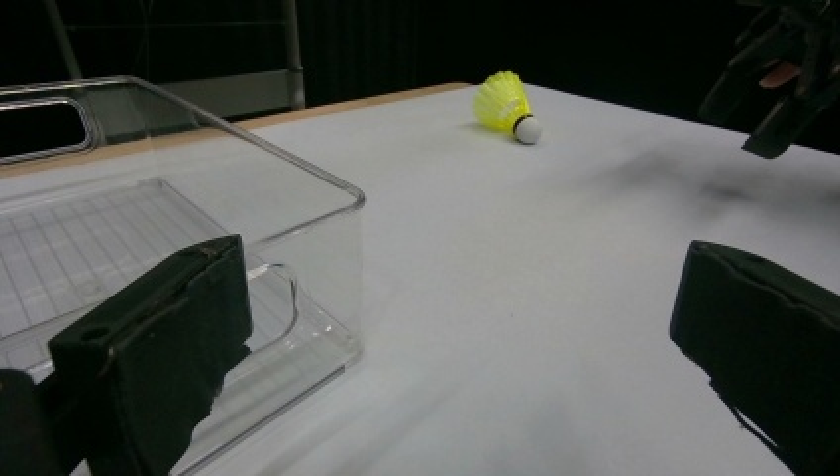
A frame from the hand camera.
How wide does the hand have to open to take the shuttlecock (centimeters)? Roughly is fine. 5
